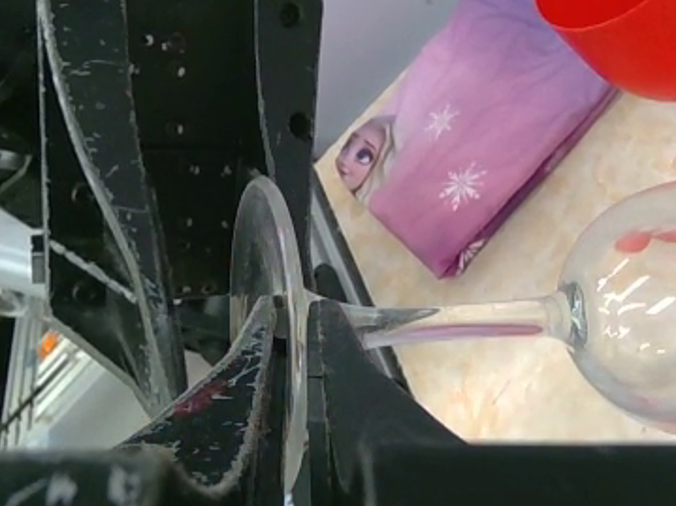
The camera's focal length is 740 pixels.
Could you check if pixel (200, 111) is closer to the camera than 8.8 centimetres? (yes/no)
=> no
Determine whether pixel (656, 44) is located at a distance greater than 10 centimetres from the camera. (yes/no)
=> yes
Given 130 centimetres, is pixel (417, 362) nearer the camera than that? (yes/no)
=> yes
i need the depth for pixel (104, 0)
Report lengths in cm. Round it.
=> 19 centimetres
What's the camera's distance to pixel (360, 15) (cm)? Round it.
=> 75 centimetres
